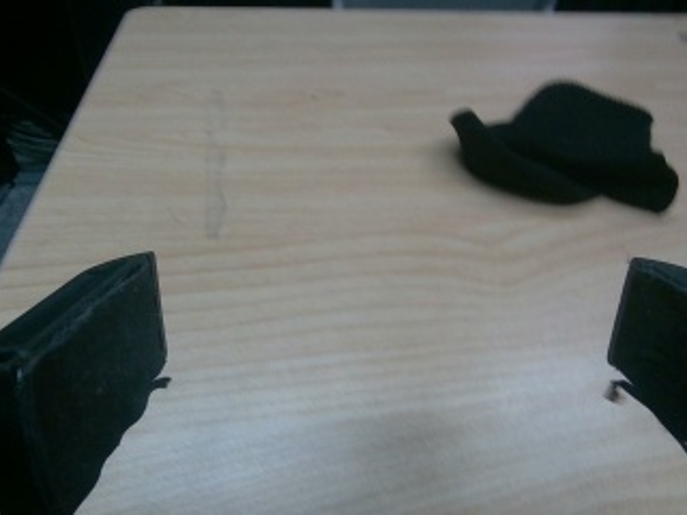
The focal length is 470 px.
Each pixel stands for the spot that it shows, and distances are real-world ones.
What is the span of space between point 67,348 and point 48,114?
57.12 inches

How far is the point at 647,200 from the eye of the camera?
23.3cm

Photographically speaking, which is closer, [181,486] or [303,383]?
[181,486]

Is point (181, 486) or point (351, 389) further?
point (351, 389)

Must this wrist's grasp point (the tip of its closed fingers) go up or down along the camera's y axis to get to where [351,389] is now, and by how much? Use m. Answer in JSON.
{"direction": "down", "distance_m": 0.035}

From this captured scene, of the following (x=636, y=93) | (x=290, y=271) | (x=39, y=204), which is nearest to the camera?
(x=290, y=271)

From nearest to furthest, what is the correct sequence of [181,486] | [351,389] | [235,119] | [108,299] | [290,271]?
1. [108,299]
2. [181,486]
3. [351,389]
4. [290,271]
5. [235,119]

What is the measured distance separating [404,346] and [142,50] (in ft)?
1.07

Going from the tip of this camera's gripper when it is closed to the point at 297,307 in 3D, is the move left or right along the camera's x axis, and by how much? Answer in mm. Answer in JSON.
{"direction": "left", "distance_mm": 27}

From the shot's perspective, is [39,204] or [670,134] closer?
[39,204]

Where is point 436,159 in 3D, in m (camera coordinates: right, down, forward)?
(0.052, -0.055, 0.260)

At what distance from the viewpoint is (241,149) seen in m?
0.26

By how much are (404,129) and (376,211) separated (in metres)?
0.09

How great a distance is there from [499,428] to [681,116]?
303 mm

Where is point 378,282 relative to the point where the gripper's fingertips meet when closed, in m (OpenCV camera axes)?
(0.005, 0.002, 0.074)

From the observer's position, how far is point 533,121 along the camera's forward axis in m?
0.27

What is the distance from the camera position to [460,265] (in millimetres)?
197

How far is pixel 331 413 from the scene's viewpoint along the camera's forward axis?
144 mm

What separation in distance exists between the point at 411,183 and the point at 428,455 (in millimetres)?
143

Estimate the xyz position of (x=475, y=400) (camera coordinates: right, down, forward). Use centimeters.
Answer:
(4.3, 4.6, 15.0)

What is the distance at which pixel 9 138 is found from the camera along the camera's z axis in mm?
1268

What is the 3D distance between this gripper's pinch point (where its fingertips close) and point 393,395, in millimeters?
52

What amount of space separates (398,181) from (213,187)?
93mm

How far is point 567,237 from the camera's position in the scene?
0.21m

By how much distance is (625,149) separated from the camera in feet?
0.79

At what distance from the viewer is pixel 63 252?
0.621ft

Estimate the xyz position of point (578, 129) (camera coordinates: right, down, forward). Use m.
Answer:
(0.132, -0.072, 0.260)
